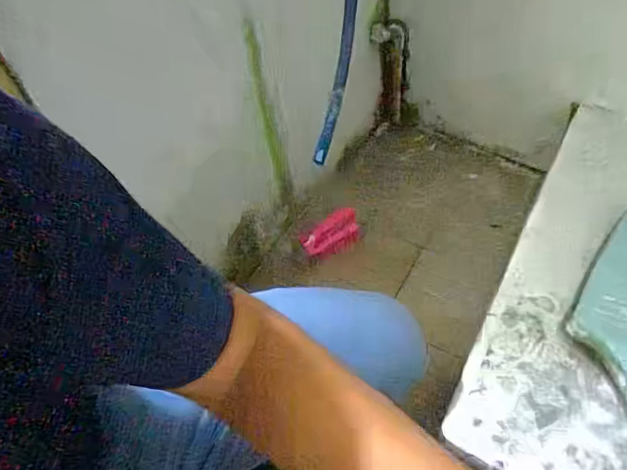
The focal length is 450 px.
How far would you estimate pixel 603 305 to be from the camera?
569mm

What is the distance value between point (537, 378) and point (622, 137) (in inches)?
20.28

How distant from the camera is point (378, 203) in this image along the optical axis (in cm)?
111.9

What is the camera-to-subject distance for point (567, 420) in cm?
50.5

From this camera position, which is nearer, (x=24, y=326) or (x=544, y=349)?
(x=24, y=326)

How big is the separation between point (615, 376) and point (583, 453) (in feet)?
0.335

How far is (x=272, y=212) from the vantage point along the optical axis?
941mm

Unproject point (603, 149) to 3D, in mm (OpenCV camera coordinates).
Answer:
(522, -154, 784)

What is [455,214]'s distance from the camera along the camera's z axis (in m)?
0.996

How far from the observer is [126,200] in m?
0.266

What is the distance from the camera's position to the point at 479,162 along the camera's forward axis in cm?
107.5

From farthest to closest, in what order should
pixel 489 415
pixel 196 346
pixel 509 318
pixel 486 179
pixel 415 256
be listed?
1. pixel 486 179
2. pixel 415 256
3. pixel 509 318
4. pixel 489 415
5. pixel 196 346

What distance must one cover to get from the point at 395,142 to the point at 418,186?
16.7cm

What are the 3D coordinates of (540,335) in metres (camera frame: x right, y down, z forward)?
(0.297, 0.132, 0.573)

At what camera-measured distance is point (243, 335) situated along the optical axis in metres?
0.328

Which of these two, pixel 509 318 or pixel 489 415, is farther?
pixel 509 318

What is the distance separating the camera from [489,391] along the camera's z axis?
21.05 inches

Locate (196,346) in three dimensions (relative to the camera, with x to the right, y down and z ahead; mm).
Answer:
(-85, 81, 329)

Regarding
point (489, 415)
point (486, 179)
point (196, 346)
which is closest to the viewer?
point (196, 346)

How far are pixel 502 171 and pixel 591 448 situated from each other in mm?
701

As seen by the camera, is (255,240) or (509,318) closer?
(509,318)

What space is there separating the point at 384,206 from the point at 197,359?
2.725 ft

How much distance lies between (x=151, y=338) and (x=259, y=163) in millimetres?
492
